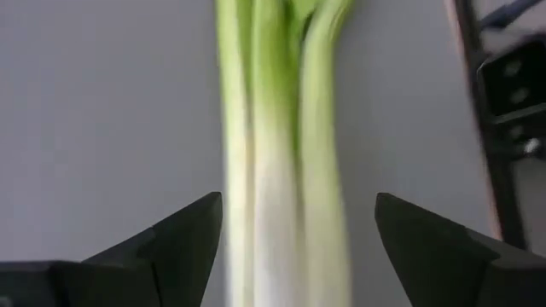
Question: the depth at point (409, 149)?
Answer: About 14.9 centimetres

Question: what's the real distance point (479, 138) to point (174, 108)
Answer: About 16.9 centimetres

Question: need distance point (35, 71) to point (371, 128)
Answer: About 17.1 centimetres

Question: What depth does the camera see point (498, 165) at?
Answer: About 15.5 centimetres

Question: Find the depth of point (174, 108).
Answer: About 13.7 centimetres

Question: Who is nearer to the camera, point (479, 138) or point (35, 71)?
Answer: Point (35, 71)

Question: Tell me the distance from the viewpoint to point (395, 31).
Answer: About 16.2 centimetres

